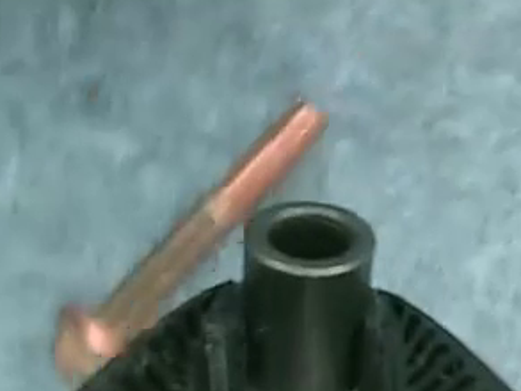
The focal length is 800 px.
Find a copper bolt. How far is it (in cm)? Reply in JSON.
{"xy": [196, 239], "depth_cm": 16.7}
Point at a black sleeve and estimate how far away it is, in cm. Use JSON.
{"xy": [306, 308], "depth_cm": 10.7}
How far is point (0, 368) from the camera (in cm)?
18.1
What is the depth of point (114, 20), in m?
0.174
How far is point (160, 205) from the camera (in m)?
0.176
